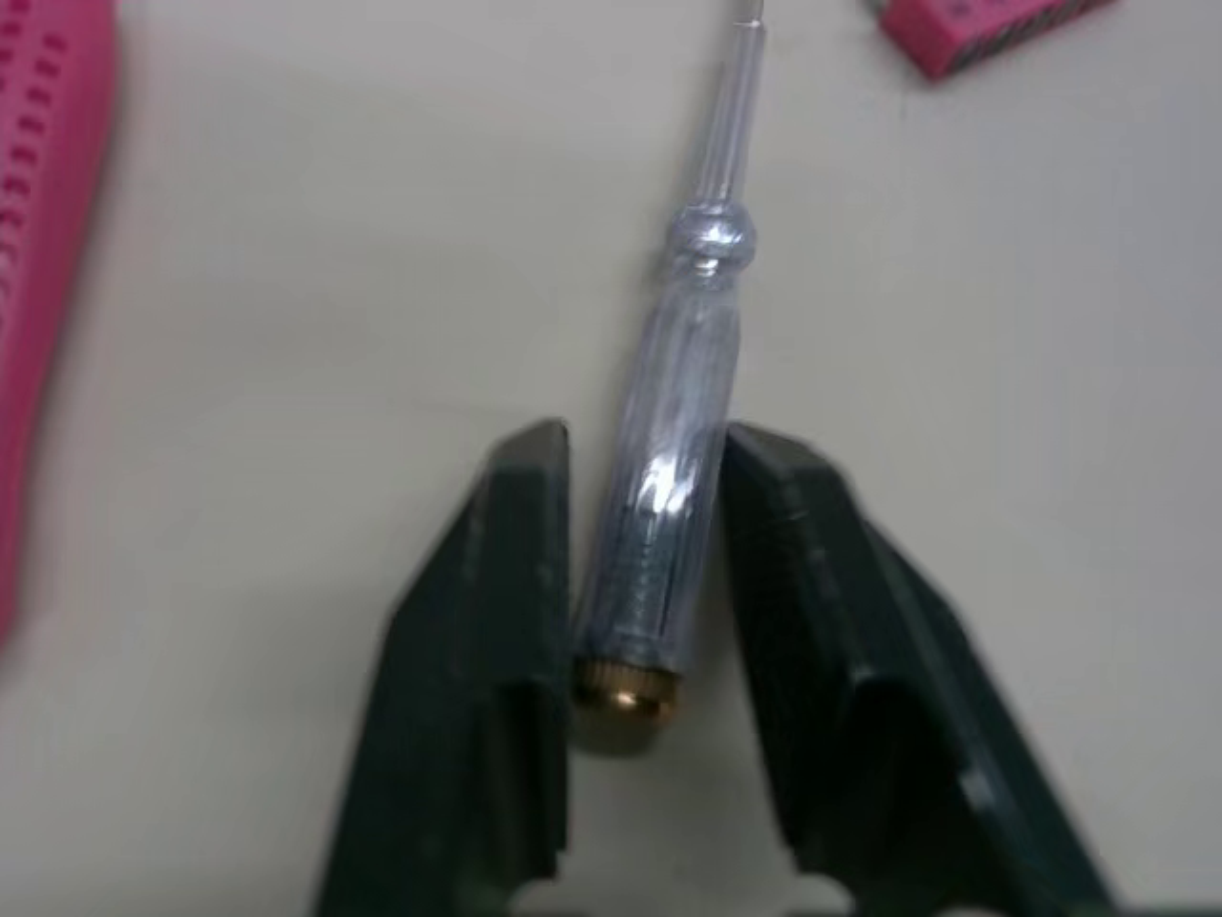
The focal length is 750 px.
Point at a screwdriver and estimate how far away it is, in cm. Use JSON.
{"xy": [655, 520], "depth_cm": 9.1}
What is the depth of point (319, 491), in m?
0.10
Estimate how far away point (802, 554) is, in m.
0.07
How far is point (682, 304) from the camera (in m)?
0.10
